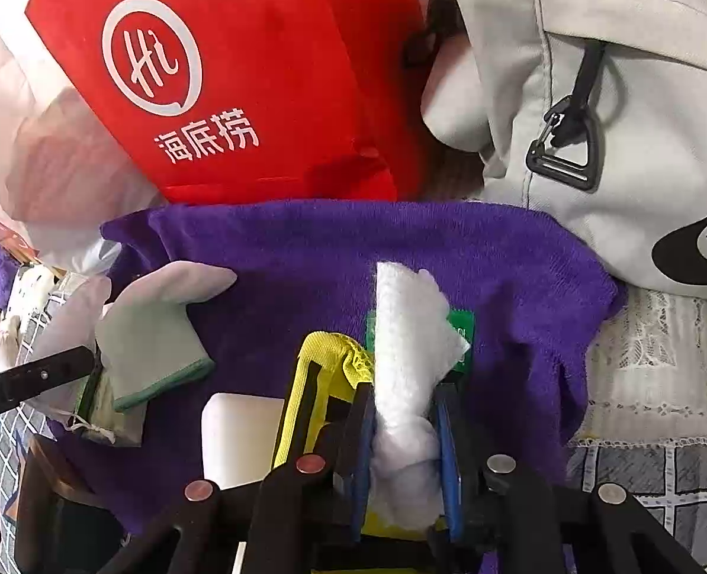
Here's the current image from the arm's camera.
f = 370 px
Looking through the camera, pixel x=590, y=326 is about 11.6 cm away.
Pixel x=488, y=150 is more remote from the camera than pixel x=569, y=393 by 5.6 cm.
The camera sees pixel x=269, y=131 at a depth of 18.0 cm.
